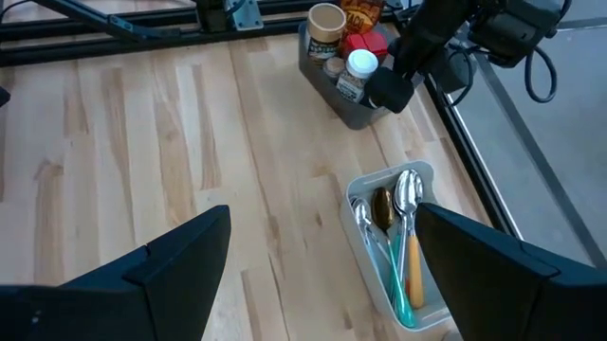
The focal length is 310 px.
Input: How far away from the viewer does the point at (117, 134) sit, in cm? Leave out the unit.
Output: 48.3
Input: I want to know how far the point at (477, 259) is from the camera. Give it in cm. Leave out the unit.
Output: 7.6
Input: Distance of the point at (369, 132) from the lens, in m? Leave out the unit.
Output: 0.540
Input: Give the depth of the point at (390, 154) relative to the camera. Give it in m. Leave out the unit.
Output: 0.528
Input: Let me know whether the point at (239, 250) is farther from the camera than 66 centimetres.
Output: no
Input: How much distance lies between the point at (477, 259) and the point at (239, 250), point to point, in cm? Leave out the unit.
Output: 39.7
